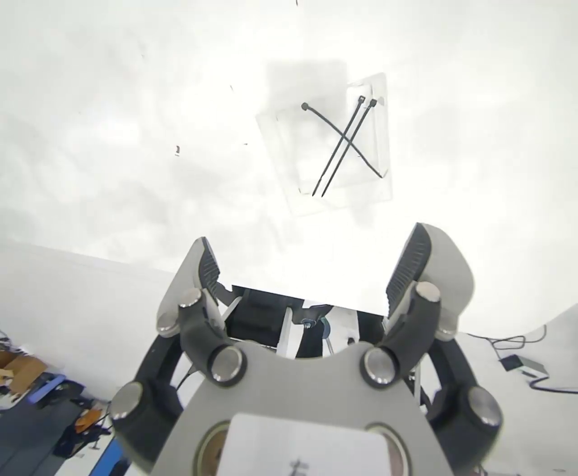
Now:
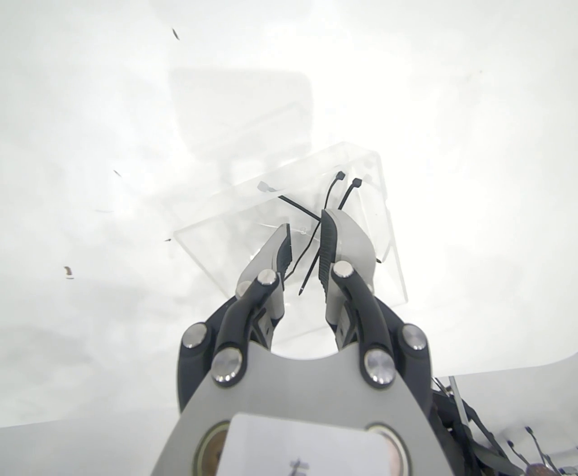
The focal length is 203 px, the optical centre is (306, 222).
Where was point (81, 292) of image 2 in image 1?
[182, 167]
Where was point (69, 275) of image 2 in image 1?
[177, 152]
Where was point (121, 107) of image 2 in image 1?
[253, 37]
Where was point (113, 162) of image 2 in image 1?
[234, 74]
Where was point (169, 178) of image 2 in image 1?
[264, 95]
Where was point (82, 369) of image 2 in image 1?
[159, 229]
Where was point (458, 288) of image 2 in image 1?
hidden
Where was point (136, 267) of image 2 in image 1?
[221, 158]
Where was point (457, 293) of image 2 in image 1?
hidden
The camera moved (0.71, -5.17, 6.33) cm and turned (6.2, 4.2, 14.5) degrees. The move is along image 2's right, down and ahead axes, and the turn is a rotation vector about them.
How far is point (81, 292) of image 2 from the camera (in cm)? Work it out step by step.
Same point in image 1: (182, 167)
Lens distortion: small
Corrected for the turn = (182, 167) rotated by (-6.2, -4.2, -14.5) degrees = (155, 223)
Disparity in x = 155 − 81 = 74 px
Pixels from centre = 155 − 306 = -151 px
Depth = (focal length × move right − pixels from centre × move ahead) / disparity = (203 × 0.71 − (-151) × 6.33) / 74 = (144.13 − (-955.83)) / 74 = 1099.96 / 74 = 14.9 cm
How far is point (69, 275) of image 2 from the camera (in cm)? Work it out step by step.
Same point in image 1: (177, 152)
Lens distortion: small
Corrected for the turn = (177, 152) rotated by (-6.2, -4.2, -14.5) degrees = (147, 210)
Disparity in x = 147 − 69 = 78 px
Pixels from centre = 147 − 306 = -159 px
Depth = (focal length × move right − pixels from centre × move ahead) / disparity = (203 × 0.71 − (-159) × 6.33) / 78 = (144.13 − (-1006.47)) / 78 = 1150.6 / 78 = 14.8 cm
